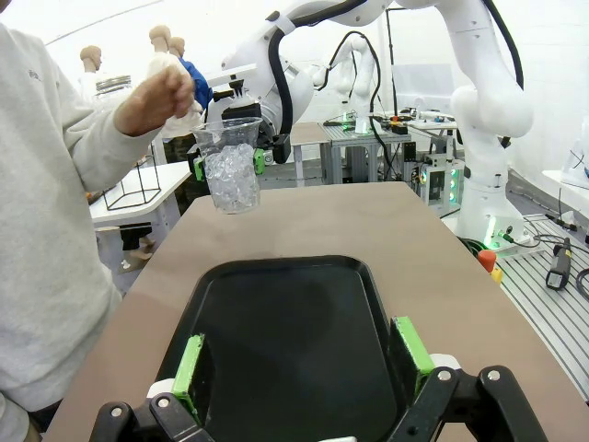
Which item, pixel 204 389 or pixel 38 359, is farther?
pixel 38 359

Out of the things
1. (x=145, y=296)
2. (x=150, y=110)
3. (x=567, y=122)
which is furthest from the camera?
(x=567, y=122)

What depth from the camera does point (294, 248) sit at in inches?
23.75

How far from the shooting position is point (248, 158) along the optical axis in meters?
0.378

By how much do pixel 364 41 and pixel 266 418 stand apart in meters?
2.328

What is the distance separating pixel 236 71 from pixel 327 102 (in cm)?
334.5

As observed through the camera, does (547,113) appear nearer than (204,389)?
No

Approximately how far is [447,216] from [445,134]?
198.3 centimetres

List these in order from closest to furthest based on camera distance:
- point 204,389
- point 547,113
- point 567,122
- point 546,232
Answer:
point 204,389 < point 546,232 < point 567,122 < point 547,113

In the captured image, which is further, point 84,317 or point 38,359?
point 84,317

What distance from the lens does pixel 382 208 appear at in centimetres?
73.1

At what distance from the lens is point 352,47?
2.092 meters

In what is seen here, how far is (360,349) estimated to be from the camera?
36.5cm

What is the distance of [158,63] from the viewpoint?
6.336 feet

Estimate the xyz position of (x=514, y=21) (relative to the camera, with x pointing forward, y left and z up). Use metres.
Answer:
(2.266, -2.123, 1.982)

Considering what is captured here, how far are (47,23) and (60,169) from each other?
522.6cm

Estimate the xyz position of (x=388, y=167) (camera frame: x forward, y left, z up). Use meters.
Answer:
(2.330, -0.679, 0.433)

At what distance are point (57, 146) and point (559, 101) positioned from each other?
3178mm

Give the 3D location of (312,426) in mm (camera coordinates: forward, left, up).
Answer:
(278, -17, -189)

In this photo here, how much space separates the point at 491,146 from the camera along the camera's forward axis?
665mm

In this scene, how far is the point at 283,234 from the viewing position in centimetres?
65.3

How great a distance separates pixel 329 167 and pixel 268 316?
2398mm

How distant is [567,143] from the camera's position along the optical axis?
2.046 m
